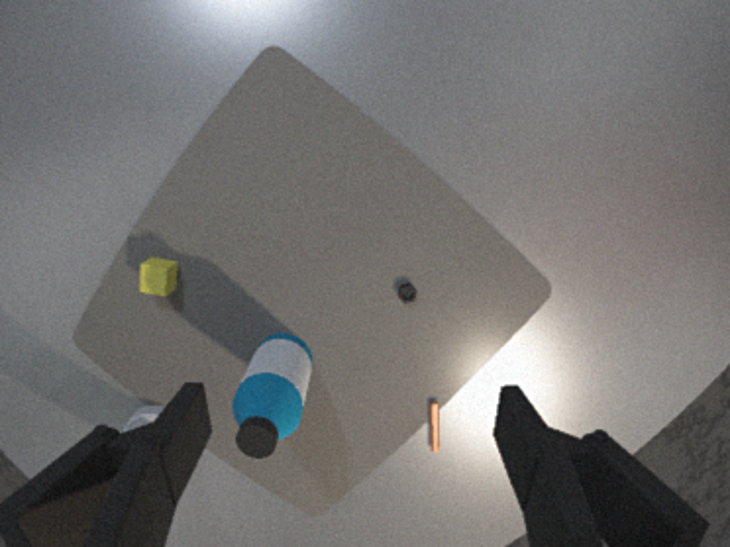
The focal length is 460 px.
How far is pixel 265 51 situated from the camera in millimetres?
374

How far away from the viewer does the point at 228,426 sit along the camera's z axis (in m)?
0.471

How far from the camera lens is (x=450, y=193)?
409mm

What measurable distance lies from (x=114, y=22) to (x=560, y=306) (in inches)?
20.83

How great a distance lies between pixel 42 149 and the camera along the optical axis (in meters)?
0.391

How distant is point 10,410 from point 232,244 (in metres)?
0.413

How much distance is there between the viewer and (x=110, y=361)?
45.1cm

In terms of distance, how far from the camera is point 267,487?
0.494m

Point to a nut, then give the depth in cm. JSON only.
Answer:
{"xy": [411, 297], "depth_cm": 42.9}

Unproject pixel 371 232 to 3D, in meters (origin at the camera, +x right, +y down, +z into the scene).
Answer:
(0.006, -0.037, 0.418)

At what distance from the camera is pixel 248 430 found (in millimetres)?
310

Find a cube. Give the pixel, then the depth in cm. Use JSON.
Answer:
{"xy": [157, 277], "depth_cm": 39.8}

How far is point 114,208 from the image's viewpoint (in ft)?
1.345

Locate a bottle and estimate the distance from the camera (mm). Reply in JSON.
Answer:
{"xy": [271, 395], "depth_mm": 340}

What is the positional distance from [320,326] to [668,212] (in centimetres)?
38.3

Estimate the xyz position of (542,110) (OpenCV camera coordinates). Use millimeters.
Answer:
(165, -151, 391)
